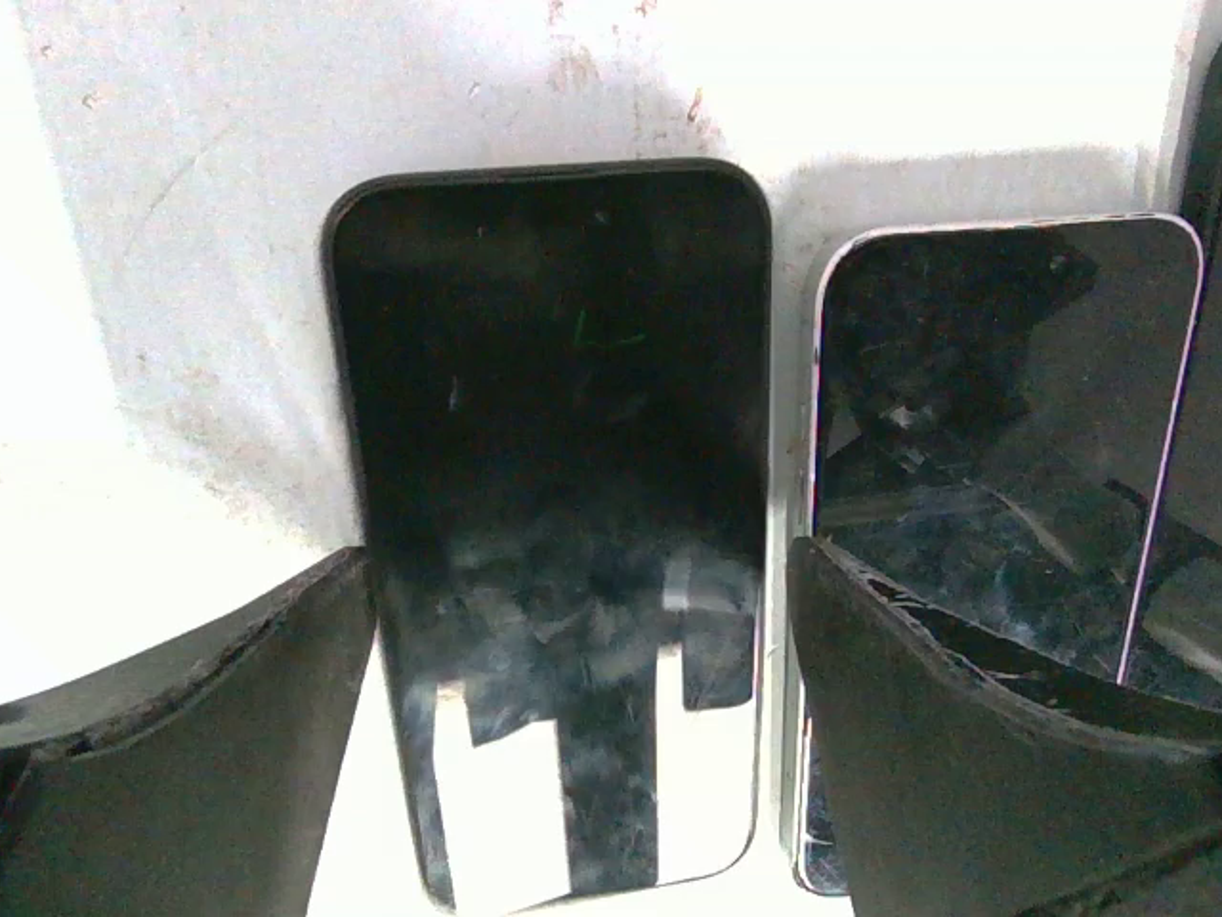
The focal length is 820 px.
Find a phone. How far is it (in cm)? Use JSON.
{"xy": [548, 291], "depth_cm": 13.6}
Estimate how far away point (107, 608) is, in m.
0.15
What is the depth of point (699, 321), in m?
0.14
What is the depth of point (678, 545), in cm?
15.3
